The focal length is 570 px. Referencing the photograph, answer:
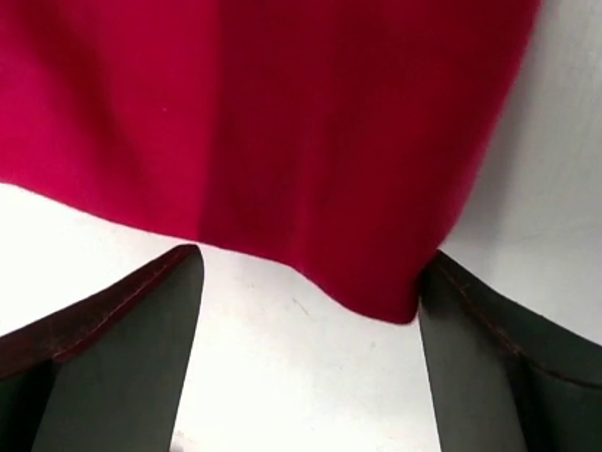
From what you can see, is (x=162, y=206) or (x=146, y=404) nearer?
(x=146, y=404)

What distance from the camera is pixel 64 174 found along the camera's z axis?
153 mm

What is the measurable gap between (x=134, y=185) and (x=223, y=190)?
0.081 ft

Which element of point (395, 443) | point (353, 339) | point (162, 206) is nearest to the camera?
point (162, 206)

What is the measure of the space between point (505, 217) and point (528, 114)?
0.030 m

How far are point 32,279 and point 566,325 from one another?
0.623ft

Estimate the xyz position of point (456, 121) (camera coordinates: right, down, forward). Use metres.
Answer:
(0.033, -0.022, 0.117)

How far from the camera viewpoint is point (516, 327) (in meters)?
0.090

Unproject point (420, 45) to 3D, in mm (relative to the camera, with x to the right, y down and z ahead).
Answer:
(24, -36, 112)

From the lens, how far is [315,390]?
0.216m

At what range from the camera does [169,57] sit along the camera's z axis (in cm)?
13.1

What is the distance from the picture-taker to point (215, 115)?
0.445ft

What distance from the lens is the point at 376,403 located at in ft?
0.691

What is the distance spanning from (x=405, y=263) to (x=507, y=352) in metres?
0.054

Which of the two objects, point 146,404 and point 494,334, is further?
point 146,404

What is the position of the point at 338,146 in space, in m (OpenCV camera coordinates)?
(0.009, -0.018, 0.129)

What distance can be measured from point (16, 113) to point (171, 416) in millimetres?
85

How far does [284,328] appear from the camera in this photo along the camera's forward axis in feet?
0.654

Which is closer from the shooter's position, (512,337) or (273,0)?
(512,337)

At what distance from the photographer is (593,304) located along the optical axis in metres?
0.155

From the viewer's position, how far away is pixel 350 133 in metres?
0.127

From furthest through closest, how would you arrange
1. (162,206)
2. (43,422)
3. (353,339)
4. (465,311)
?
(353,339) > (162,206) > (465,311) > (43,422)

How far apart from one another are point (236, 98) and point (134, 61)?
26mm
